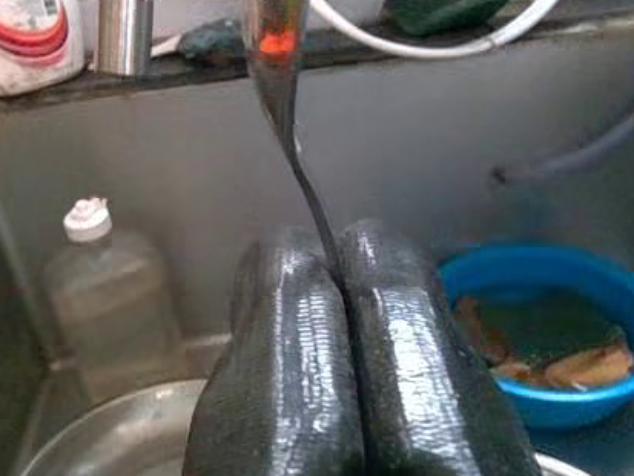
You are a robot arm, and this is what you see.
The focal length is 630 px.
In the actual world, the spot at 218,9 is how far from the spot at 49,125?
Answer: 0.142 m
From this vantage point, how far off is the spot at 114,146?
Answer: 0.409 m
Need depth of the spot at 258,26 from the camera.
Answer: 0.088 m
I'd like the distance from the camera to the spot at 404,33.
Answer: 0.419 m
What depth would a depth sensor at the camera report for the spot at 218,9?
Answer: 0.427 m
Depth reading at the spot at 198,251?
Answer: 0.459 m
